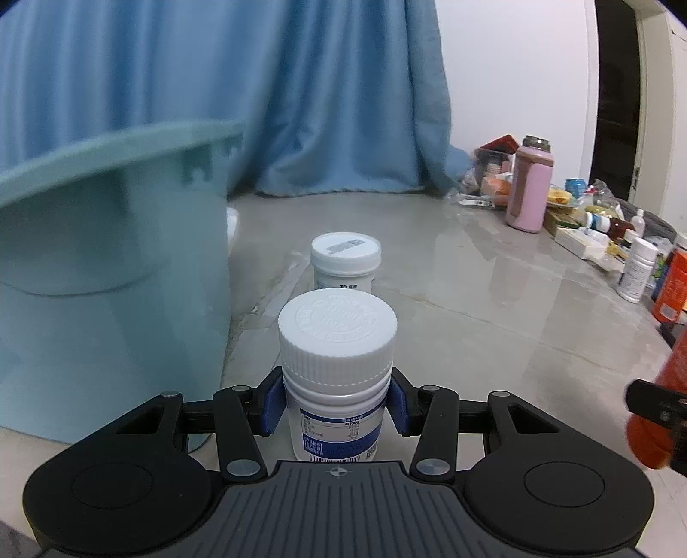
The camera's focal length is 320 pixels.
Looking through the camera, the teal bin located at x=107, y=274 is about 9cm away.
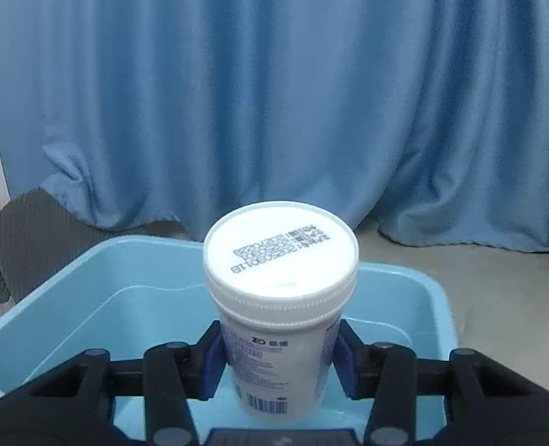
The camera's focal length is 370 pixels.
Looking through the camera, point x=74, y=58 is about 73cm away.
